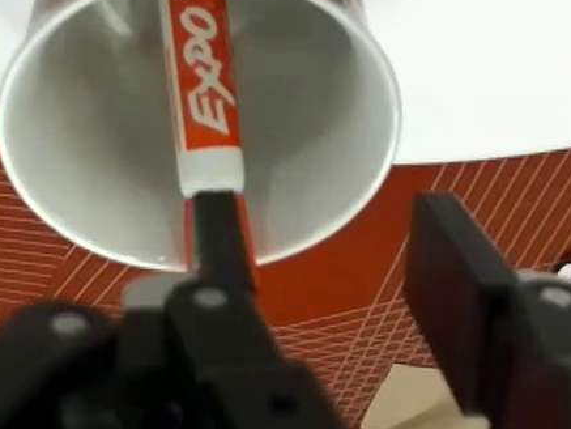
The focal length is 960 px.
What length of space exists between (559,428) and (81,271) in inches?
29.87

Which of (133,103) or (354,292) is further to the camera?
(354,292)

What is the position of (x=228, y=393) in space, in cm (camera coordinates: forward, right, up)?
(10.0, -0.6, -1.8)

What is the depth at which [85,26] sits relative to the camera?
27.6 centimetres

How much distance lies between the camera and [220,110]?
23.9cm

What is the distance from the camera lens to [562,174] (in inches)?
30.48

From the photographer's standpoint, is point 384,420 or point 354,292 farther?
point 384,420

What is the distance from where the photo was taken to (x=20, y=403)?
10.3 centimetres

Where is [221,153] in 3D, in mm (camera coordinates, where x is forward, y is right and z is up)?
(238, -16, 15)

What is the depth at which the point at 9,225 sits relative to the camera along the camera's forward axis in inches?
30.80

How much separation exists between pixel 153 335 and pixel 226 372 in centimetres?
2.5

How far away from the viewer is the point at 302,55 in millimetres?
269

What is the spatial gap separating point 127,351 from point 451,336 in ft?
0.174

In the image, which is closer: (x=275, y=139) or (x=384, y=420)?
(x=275, y=139)

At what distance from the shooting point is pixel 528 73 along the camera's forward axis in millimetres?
337

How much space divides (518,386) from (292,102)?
0.155 m

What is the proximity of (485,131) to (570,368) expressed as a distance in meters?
0.254

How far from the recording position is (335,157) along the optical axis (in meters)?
0.247

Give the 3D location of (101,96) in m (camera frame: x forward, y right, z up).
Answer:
(0.272, -0.053, 0.034)

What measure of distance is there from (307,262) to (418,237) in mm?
679

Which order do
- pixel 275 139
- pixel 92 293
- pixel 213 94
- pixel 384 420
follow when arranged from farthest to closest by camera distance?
pixel 384 420 > pixel 92 293 > pixel 275 139 > pixel 213 94

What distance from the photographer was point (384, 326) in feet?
3.008

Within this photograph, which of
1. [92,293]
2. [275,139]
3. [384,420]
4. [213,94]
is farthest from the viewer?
[384,420]
